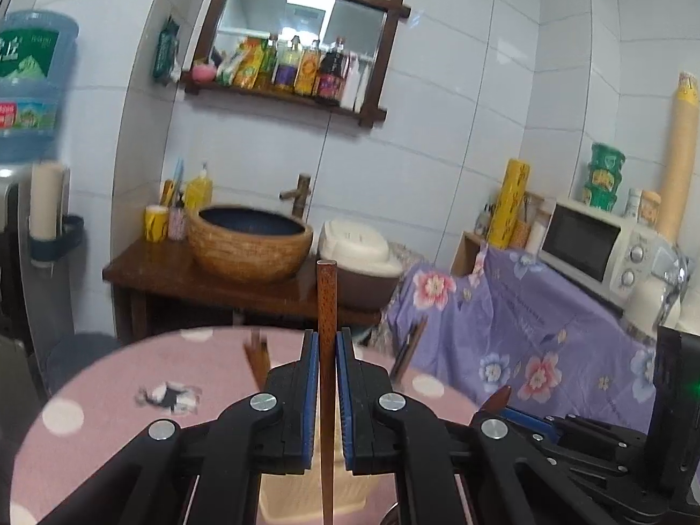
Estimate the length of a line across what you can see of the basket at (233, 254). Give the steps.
True span ≈ 35.4 cm
Opposite edges: (187, 234), (306, 256)
Span in the image = sqrt((306 - 187)^2 + (256 - 234)^2) = 121 px
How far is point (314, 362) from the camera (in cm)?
10.2
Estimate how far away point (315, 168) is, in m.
1.223
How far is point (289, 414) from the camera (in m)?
0.079
